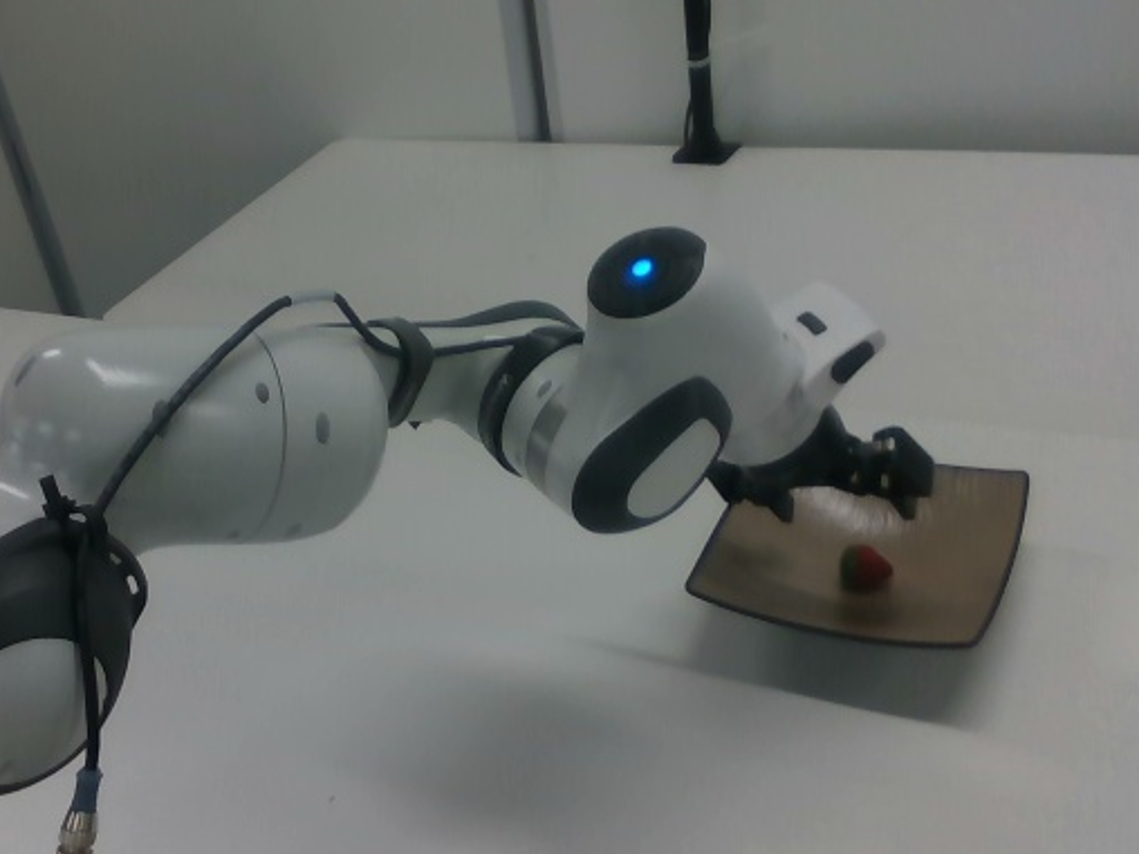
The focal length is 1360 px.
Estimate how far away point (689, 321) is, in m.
0.756
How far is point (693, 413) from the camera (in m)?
0.774
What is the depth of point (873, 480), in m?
0.942
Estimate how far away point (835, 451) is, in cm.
90.1
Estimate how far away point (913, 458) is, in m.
0.920
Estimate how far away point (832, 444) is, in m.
0.896
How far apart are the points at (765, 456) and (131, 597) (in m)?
0.442
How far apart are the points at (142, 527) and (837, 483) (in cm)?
52.3
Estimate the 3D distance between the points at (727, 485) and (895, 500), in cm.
11.6
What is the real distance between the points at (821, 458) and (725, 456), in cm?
6.9
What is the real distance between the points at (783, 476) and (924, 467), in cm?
11.5
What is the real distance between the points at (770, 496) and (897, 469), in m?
0.101
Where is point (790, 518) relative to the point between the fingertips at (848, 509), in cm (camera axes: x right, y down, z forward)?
-3.8, 0.8, 2.0
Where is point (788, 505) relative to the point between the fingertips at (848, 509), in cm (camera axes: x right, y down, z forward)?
-4.0, -0.2, 1.8
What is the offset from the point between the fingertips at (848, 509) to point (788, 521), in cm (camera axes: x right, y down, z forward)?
-4.0, 1.0, 1.8
